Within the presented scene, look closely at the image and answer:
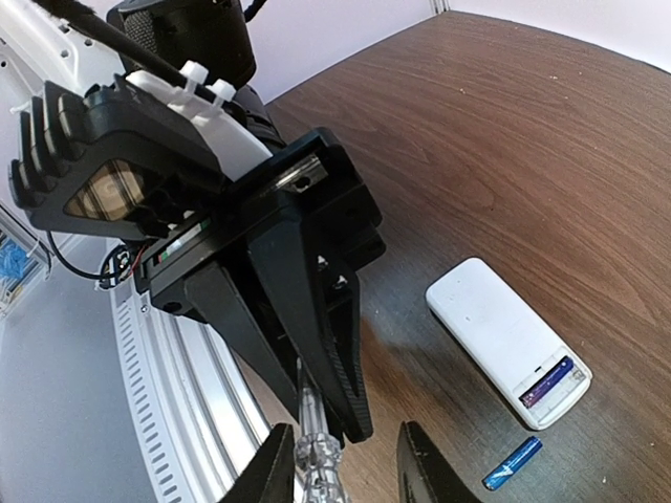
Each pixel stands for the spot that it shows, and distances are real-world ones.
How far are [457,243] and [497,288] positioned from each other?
65 millimetres

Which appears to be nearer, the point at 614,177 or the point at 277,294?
the point at 277,294

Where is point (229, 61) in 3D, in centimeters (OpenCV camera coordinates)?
(-5.1, -8.6, 14.2)

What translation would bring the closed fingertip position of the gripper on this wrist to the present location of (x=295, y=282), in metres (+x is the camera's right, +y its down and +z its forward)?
(-0.016, -0.044, 0.018)

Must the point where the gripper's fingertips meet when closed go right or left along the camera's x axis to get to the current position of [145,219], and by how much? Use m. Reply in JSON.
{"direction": "left", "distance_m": 0.055}

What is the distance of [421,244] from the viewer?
0.304m

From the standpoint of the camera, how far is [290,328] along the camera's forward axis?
0.109 m

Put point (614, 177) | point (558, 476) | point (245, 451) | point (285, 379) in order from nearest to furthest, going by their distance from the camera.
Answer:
point (285, 379)
point (558, 476)
point (245, 451)
point (614, 177)

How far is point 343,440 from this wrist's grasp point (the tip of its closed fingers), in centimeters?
1.8

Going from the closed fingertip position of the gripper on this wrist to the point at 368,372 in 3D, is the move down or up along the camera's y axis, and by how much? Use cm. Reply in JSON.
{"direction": "down", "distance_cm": 3.6}

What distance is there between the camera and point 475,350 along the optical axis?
21.9 cm

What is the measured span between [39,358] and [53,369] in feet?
0.207

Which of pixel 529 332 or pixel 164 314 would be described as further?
pixel 164 314

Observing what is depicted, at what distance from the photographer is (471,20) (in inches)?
23.17

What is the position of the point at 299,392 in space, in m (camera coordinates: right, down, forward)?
(-0.013, 0.046, 0.107)

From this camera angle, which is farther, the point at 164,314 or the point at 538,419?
the point at 164,314

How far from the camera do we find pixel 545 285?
0.243 m

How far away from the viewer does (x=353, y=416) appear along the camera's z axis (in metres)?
0.105

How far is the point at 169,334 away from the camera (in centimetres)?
33.0

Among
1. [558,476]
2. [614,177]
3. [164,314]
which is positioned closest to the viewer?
[558,476]

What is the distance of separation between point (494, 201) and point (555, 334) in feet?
0.471

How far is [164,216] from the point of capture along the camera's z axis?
0.091 m

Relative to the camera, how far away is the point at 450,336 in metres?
0.247

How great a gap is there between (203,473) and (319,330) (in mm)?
222

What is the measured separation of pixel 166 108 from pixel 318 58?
623 millimetres

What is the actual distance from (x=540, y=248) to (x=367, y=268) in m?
0.150

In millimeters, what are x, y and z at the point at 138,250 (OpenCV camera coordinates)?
(-261, 2, 410)
